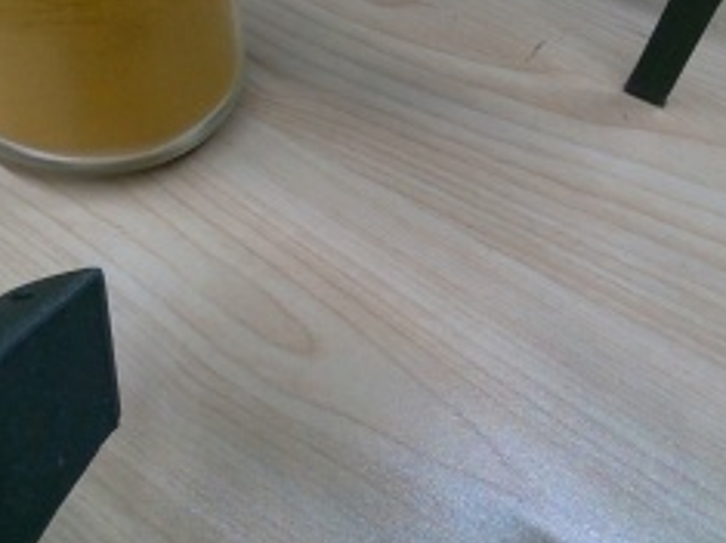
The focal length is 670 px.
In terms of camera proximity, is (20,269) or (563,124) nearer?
(20,269)

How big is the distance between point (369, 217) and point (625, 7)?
12.0 centimetres

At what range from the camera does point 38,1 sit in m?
0.101

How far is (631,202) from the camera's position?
146mm

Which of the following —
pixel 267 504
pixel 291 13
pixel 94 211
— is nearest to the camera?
pixel 267 504

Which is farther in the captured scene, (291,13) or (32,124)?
(291,13)

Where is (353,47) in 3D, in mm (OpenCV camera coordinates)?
(-2, -56, 164)

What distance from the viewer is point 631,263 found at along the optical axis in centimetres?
13.5

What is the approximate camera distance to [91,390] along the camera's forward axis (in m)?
0.077

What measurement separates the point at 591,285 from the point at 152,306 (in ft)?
0.269

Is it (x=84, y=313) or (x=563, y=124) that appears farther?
(x=563, y=124)

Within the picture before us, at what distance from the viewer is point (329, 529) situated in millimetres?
97

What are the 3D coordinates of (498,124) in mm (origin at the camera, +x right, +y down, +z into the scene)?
(32, -34, 154)

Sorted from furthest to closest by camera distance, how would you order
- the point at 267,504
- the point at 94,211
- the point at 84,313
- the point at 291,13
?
the point at 291,13
the point at 94,211
the point at 267,504
the point at 84,313

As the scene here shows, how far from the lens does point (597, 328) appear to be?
0.124m

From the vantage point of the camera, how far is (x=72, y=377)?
0.241 feet

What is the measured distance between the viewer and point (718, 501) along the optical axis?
108 mm

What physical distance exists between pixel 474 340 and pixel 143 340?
0.056m

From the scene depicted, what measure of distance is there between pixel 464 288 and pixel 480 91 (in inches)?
2.33

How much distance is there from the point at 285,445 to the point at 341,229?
0.144 feet

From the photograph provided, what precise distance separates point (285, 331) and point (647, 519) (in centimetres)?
6.5

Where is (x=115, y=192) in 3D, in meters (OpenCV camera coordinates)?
(-0.047, -0.015, 0.128)

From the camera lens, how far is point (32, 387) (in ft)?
0.217
